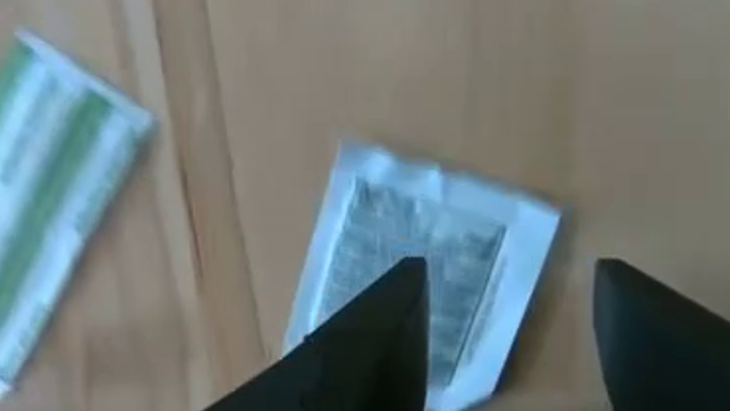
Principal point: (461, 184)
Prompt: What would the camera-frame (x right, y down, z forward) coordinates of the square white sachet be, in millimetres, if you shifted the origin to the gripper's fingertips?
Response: (-10, 0, 36)

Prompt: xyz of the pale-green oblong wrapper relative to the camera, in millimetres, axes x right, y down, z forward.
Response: (-105, 6, 150)

